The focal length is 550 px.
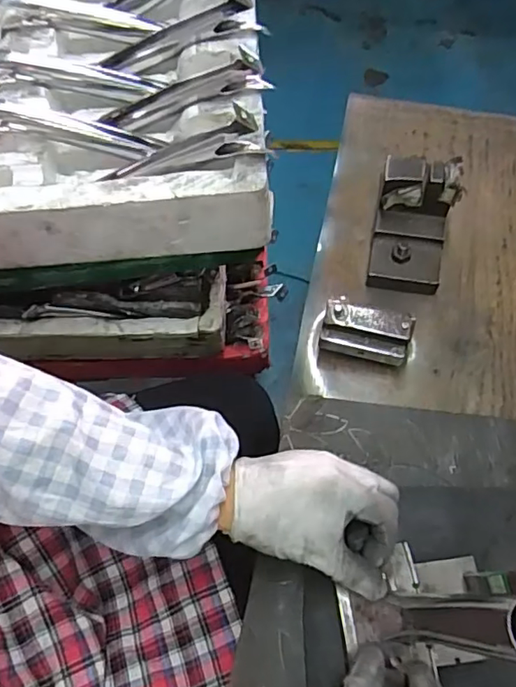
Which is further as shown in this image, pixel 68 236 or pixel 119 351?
pixel 119 351

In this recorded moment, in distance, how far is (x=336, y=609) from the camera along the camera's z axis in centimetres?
37.8

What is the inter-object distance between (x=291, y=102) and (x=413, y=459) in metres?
1.610

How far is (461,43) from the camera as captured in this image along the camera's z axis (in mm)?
1668

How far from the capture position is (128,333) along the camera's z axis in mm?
629

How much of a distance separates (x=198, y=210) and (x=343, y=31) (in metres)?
1.549

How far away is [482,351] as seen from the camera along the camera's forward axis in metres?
0.479

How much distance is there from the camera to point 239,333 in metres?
0.750

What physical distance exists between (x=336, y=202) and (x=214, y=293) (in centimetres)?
18.4

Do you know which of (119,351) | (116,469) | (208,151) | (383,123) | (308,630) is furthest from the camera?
(119,351)

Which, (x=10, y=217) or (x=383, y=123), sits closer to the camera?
(x=10, y=217)

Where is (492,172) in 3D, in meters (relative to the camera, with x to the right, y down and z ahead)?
(0.233, -0.170, 0.553)

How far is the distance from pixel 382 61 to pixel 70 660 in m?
1.801

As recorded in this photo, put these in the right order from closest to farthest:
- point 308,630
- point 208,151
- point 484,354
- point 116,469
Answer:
point 116,469 → point 308,630 → point 208,151 → point 484,354

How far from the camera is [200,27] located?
0.478 m

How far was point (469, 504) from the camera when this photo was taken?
1.384 feet

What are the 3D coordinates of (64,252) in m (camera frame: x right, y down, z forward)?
(-0.167, -0.078, 0.480)

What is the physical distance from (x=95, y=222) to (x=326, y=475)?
0.870ft

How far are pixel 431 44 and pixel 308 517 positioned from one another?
1742 mm

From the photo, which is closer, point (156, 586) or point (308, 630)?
point (308, 630)

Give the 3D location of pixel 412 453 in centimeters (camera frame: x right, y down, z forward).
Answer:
(12.4, 8.8, 44.2)

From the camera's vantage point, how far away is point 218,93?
17.96 inches

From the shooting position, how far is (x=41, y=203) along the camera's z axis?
42.7cm
